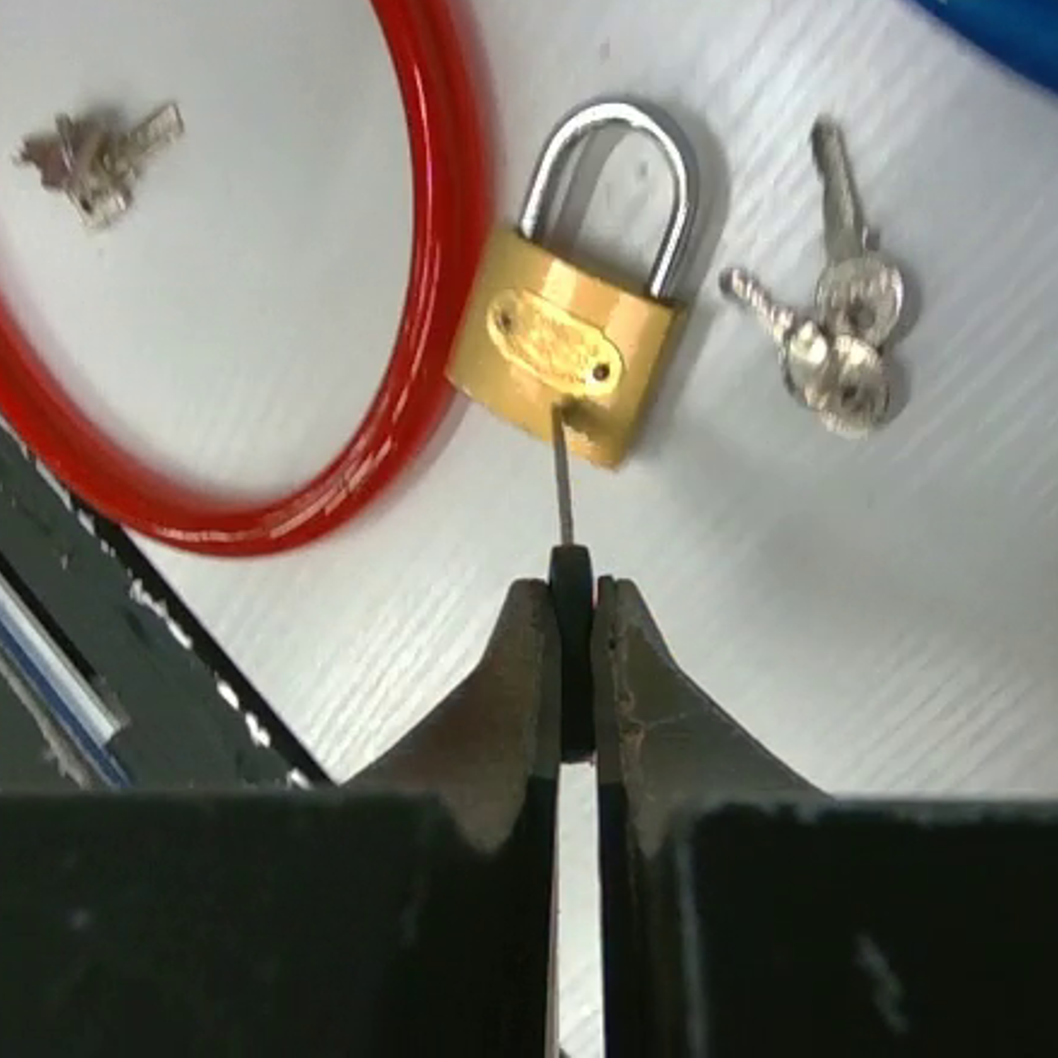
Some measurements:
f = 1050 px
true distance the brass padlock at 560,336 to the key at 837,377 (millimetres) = 47
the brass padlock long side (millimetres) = 57
